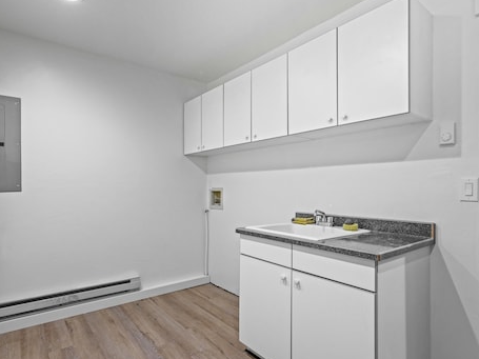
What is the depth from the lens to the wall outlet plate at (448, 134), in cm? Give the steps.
Opposite edges: (447, 121), (447, 145)
Actual span across the line of sight ≈ 13.6 cm
Span in pixels = 145 − 121 = 24 px
Focal length ≈ 310 px
Depth = focal length × actual span ÷ span in pixels = 310 × 13.6 ÷ 24 = 175.7 cm
